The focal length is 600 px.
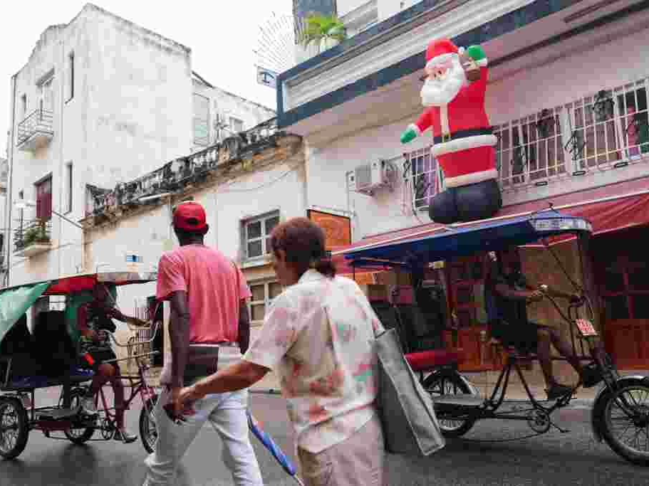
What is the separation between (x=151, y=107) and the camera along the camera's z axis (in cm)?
2334

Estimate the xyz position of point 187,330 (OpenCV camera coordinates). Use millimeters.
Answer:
(-701, 450, 3085)

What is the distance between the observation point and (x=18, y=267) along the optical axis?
25257 mm

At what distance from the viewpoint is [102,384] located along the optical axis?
19.6 ft

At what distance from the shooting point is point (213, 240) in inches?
655

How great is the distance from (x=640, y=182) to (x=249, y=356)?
7.94 meters

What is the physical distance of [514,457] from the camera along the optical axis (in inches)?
200

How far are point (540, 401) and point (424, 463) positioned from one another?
1226mm

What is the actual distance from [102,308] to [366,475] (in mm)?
4801

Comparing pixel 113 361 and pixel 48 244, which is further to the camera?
pixel 48 244

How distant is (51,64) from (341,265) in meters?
20.7

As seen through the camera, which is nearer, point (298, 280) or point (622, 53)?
point (298, 280)

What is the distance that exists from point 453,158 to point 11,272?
2238 centimetres

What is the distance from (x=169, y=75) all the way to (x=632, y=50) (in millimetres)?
18864

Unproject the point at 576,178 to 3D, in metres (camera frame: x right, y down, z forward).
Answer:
(4.00, -1.02, 9.47)

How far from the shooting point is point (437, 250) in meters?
6.53

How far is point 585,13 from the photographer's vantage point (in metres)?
9.15

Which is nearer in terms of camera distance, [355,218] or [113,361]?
[113,361]

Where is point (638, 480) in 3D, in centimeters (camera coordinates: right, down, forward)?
(218, 165, 413)

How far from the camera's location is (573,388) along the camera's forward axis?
508 centimetres

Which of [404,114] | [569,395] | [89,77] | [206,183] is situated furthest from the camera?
[89,77]

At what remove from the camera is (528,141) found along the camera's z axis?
10.2m

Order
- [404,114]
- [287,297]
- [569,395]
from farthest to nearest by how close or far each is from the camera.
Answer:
[404,114]
[569,395]
[287,297]
